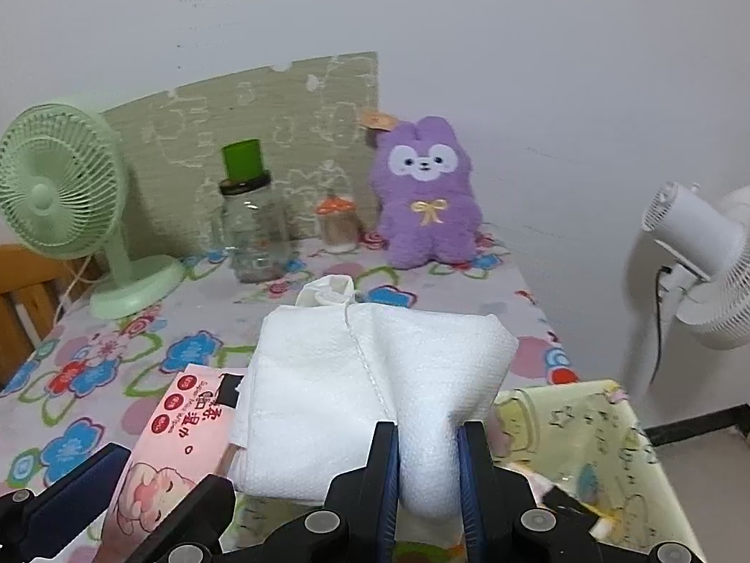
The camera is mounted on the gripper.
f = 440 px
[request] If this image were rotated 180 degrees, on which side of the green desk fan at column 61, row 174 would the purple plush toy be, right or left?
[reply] left
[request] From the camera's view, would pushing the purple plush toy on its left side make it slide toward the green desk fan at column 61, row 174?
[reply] no
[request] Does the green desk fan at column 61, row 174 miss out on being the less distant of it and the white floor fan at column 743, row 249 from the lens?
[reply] no
